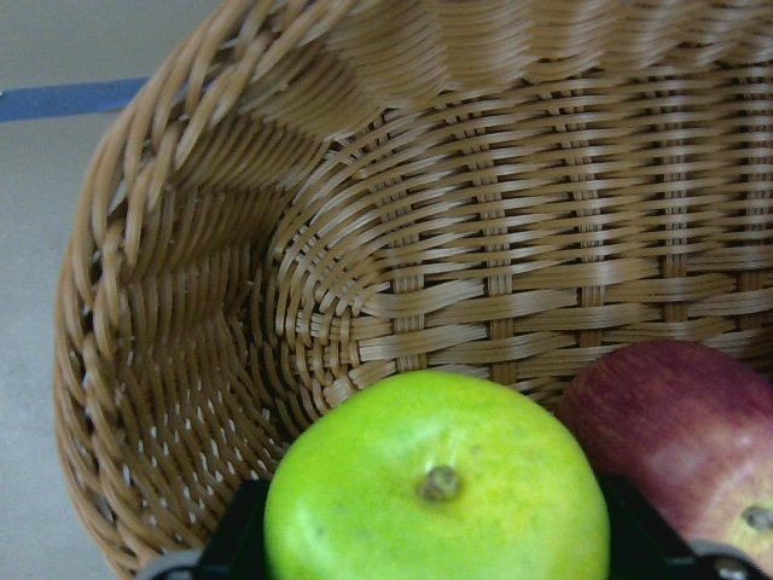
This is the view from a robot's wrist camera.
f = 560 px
The green apple at x=439, y=476 is located 4.0 cm from the end effector's fingertips.
